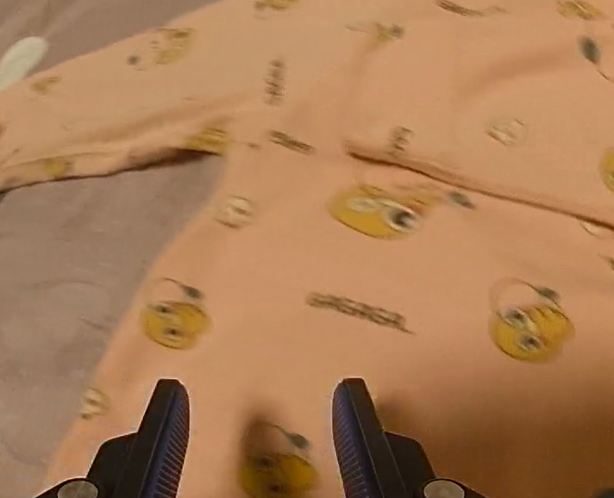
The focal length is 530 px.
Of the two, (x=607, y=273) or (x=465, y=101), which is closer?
(x=607, y=273)

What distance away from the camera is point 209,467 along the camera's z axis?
14.5 cm

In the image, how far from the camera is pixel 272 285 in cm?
17.3

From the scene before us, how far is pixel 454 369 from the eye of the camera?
5.55 inches

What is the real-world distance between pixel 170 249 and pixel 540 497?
0.498 feet

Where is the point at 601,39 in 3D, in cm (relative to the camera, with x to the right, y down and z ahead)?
(12.0, -8.4, 17.9)

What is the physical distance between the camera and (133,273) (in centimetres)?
20.4

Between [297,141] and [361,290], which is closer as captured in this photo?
[361,290]

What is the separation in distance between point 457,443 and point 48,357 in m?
0.16

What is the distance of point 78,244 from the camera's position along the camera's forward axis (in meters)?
0.22

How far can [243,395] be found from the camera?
0.15 m

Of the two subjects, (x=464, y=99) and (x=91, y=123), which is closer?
(x=464, y=99)

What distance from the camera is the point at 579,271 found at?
143 mm

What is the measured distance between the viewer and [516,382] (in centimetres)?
13.3

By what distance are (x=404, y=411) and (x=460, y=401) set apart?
1.6 cm

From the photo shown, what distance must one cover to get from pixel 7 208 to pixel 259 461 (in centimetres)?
21.0

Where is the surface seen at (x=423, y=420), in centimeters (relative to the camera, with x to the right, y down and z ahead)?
(3.2, 4.6, 13.6)

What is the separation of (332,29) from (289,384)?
165mm

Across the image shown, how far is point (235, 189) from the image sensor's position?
0.20 meters

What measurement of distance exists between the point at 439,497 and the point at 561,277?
92 millimetres

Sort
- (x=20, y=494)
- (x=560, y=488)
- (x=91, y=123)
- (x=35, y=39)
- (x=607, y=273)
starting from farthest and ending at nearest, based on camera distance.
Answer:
(x=35, y=39), (x=91, y=123), (x=20, y=494), (x=607, y=273), (x=560, y=488)

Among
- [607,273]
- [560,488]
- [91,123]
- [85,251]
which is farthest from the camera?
[91,123]

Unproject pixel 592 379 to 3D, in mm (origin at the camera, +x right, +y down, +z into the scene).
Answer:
(78, 35, 127)
